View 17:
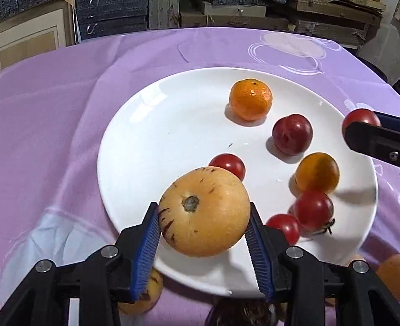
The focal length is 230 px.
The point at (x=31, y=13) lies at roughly 74.9 centimetres from the camera.
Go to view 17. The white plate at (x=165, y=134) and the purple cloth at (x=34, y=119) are 21.0 centimetres apart.
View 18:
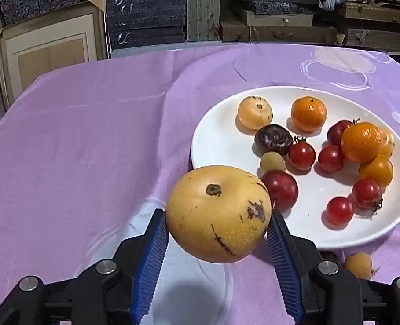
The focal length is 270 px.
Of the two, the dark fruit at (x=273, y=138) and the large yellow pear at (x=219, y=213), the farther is the dark fruit.
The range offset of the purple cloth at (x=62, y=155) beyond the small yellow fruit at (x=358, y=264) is 16.1 centimetres.
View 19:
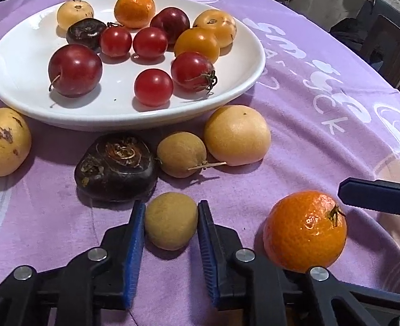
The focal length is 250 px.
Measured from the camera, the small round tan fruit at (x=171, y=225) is 10.8 centimetres away.
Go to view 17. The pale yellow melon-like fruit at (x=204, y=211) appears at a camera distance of 9.8 centimetres.
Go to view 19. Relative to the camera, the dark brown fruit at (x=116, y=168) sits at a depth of 12.3 centimetres.
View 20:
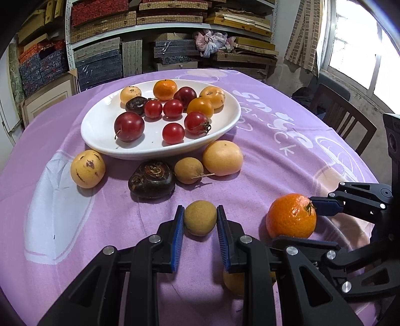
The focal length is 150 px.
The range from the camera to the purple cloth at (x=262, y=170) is 18.0 centimetres.
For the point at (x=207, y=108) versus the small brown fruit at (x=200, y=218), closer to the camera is the small brown fruit at (x=200, y=218).
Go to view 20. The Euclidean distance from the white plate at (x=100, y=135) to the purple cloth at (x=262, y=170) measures 23.2 centimetres.
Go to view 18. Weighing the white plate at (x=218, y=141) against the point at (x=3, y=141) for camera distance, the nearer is the white plate at (x=218, y=141).
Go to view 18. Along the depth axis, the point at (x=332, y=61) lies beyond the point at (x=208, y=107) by 13.5 centimetres.
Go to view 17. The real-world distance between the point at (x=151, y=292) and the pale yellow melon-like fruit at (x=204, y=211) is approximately 6.8 centimetres.
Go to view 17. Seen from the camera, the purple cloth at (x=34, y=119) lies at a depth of 26.5 centimetres.
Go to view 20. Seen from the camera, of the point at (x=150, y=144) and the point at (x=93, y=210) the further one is the point at (x=150, y=144).
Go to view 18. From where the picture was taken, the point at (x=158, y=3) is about 112.4 centimetres away.
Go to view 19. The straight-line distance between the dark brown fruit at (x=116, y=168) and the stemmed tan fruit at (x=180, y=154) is 3.6 centimetres.
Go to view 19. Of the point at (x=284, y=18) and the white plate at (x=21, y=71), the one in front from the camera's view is the white plate at (x=21, y=71).
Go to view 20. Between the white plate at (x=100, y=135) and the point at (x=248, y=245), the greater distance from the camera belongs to the white plate at (x=100, y=135).
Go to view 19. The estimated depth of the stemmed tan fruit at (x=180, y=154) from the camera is 13.7 centimetres.
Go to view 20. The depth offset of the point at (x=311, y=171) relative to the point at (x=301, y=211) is 8.6 centimetres.
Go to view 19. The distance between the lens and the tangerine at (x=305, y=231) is 10.5 centimetres.
